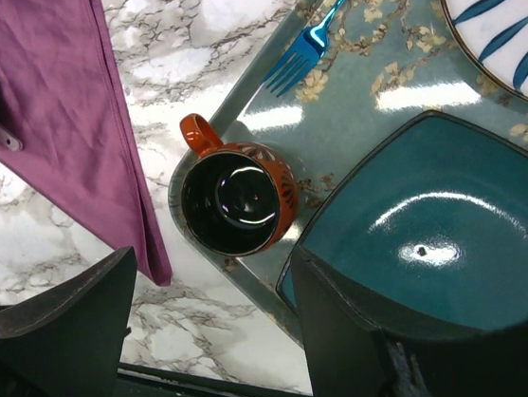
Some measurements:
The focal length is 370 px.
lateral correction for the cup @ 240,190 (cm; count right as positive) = 1.7
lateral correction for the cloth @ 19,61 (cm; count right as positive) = -19.9
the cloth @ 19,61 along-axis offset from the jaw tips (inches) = 10.5
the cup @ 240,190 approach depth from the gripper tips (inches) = 4.6
